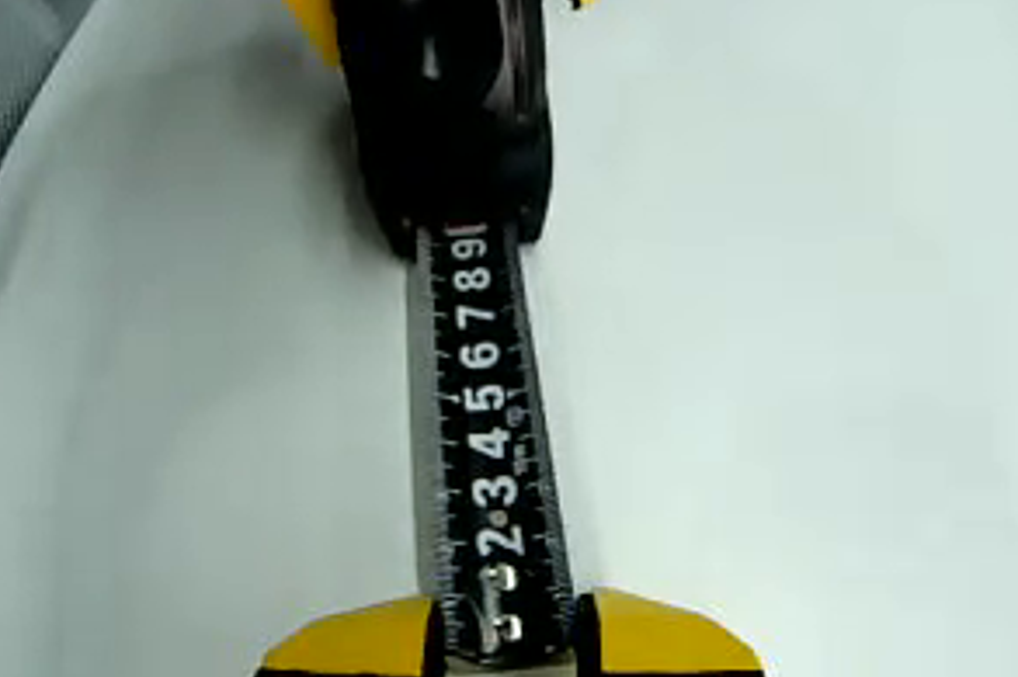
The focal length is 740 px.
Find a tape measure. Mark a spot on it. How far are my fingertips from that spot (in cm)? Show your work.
Where the fingertips would meet: at (532, 569), depth ≈ 12.5 cm
Tape measure: at (498, 574), depth ≈ 11.8 cm
Ahead = object depth − fingertip depth = 11.8 − 12.5 = -0.7 cm
Right of the fingertips ≈ -0.6 cm
Down from the fingertips ≈ -0.3 cm
Straight-line distance = √(ahead² + right² + down²) = √((-0.7)² + (-0.6)² + (-0.3)²) = 1.0 cm
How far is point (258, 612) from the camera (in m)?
0.125
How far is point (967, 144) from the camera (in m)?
0.192
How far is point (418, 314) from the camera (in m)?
0.162
